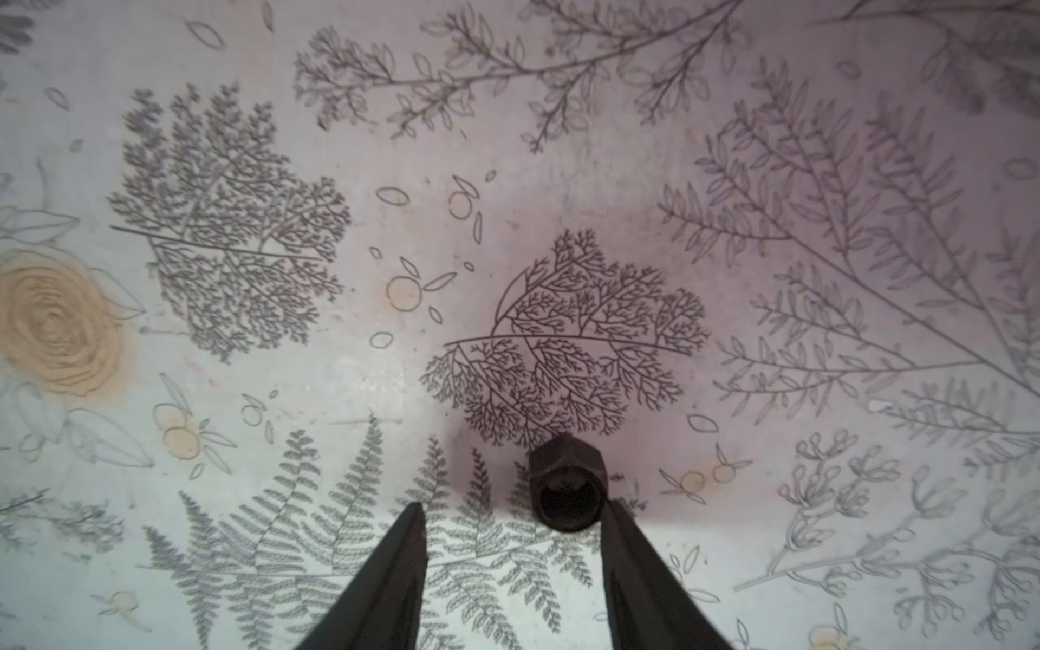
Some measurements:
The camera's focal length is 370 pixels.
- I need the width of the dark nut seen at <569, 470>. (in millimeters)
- Roughly 20 mm.
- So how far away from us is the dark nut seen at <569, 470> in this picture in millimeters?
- Its depth is about 95 mm.
